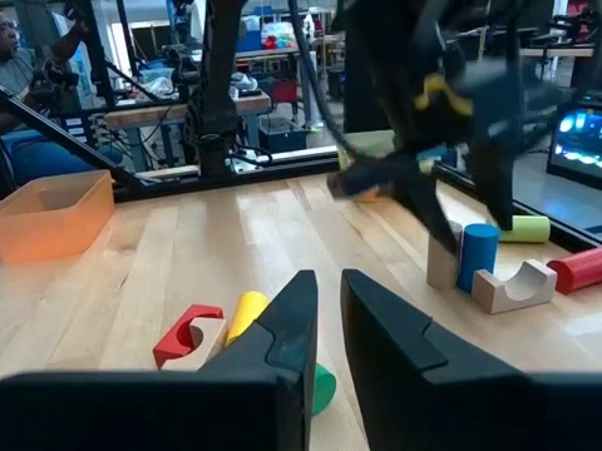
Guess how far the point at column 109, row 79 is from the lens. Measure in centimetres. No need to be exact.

~194 centimetres

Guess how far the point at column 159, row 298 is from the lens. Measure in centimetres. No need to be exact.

~42 centimetres

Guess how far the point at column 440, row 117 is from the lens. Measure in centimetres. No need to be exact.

~29 centimetres

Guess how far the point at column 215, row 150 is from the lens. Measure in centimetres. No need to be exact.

~72 centimetres

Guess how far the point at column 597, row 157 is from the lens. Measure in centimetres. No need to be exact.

~285 centimetres

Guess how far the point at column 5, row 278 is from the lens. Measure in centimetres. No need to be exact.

~49 centimetres

